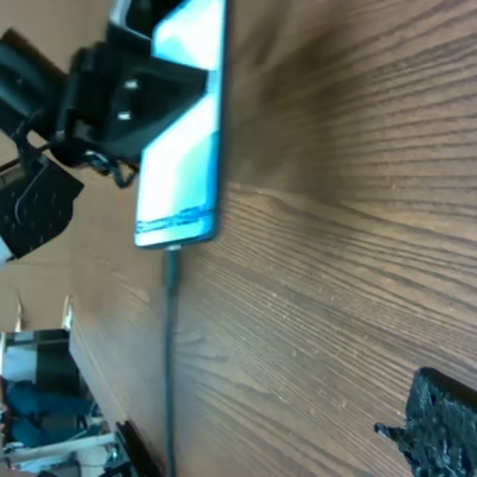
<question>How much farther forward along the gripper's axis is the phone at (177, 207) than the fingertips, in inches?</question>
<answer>5.9</answer>
